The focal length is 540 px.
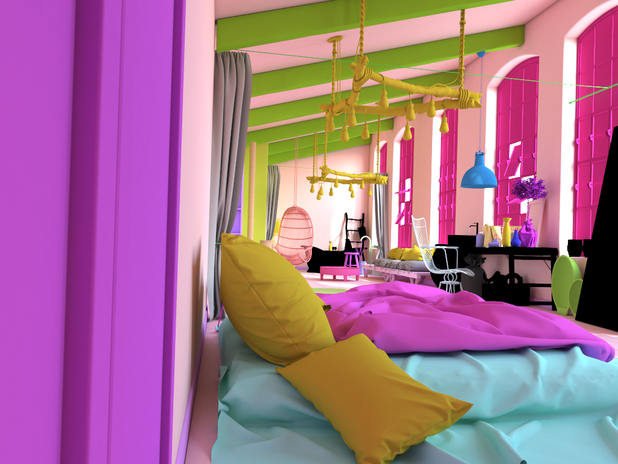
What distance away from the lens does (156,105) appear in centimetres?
102

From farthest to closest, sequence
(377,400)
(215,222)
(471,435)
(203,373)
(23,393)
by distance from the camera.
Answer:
(215,222)
(203,373)
(471,435)
(377,400)
(23,393)

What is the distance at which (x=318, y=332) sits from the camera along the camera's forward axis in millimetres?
2433

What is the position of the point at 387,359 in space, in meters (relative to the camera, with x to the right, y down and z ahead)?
(0.33, 0.50, 2.21)

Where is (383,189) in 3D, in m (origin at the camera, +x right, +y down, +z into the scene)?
(2.00, -1.31, 14.35)

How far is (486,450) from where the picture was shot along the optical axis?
204 centimetres

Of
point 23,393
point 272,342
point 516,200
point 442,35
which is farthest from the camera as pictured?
point 516,200

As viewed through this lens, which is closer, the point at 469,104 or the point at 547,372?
the point at 547,372

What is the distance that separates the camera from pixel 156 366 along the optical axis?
1153mm

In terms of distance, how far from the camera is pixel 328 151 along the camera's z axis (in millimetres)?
15726

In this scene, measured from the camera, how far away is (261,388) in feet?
7.40

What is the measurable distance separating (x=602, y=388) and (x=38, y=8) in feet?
9.05

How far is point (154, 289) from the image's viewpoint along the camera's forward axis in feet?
3.50

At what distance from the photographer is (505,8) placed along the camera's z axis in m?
7.00

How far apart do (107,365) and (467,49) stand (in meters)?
8.22

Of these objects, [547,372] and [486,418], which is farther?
[547,372]

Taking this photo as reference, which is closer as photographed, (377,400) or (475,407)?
(377,400)

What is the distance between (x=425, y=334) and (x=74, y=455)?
2366 mm

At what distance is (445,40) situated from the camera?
25.4ft

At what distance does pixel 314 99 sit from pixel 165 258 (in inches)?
338

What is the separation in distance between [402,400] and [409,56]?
6.63 meters

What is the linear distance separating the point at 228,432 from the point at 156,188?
1334 millimetres

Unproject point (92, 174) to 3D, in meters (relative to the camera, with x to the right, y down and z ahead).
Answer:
(-0.18, -0.05, 0.46)
